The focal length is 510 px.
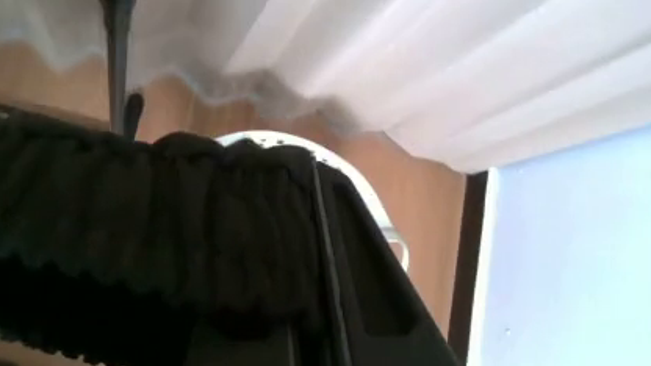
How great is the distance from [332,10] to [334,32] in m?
0.053

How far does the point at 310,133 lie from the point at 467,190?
0.514m

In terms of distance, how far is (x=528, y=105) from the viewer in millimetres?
1106

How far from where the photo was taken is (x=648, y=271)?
3.367ft

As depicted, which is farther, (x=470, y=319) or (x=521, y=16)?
(x=470, y=319)

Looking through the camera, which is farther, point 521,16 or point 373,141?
point 373,141

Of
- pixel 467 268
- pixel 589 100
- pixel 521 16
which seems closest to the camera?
pixel 521 16

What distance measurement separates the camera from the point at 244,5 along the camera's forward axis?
88.1 centimetres

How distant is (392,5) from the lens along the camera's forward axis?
811mm

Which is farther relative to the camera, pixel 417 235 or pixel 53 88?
pixel 417 235

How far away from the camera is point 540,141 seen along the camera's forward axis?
1278 millimetres

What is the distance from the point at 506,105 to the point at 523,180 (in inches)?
13.17

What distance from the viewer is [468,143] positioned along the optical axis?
137.5 centimetres

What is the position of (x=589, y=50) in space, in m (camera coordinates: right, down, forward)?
(0.420, -0.212, 0.883)

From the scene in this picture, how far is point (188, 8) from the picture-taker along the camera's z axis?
1002 millimetres

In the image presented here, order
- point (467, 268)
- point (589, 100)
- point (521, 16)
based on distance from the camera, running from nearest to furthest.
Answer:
point (521, 16), point (589, 100), point (467, 268)

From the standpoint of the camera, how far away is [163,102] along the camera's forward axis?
4.189 ft

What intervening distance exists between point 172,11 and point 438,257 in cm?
98.7

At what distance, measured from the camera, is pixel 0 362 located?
100.6cm

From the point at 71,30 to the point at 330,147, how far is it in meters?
0.724

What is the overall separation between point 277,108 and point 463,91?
0.459 meters

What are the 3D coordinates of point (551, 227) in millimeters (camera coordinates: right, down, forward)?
(530, 107, 1277)

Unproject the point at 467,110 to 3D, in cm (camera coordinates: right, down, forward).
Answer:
(31.1, -16.1, 118.7)
